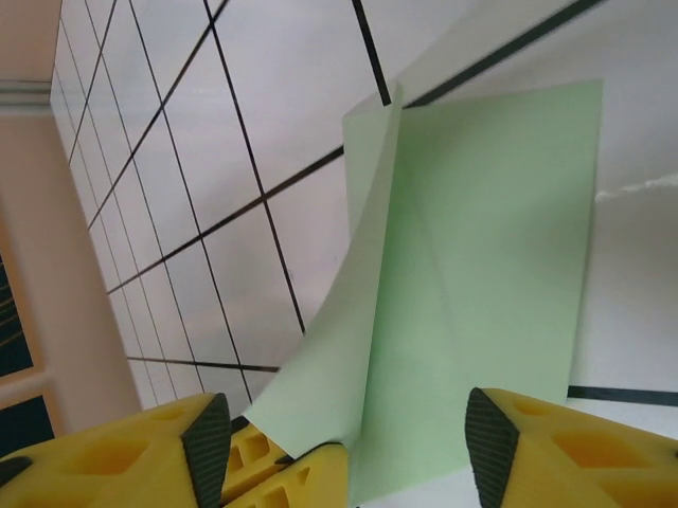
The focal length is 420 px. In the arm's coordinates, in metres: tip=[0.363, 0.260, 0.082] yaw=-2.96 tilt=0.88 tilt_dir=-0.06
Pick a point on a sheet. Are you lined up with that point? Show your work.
Sheet: pixel (477, 265)
Where the gripper would land if it went straight down: (507, 324)
Offset right in the picture ≈ -0.011 m
Offset up in the picture ≈ 0.017 m
Picture right, in the arm's axes = (cos(yaw), sin(yaw)) = (cos(-2.96), sin(-2.96)) = (-0.984, -0.181)
Picture up, in the arm's axes = (-sin(yaw), cos(yaw)) = (0.181, -0.984)
Move = offset right × picture right + offset up × picture up = -0.011 × (-0.984, -0.181) + 0.017 × (0.181, -0.984) = (0.014, -0.015) m
Target = tip + move = (0.363, 0.260) + (0.014, -0.015) = (0.377, 0.245) m
Distance to move = √(0.014² + (-0.015)²) = 0.021 m
Lined up (within 0.02 m)? 0.021 ≥ 0.02, so no
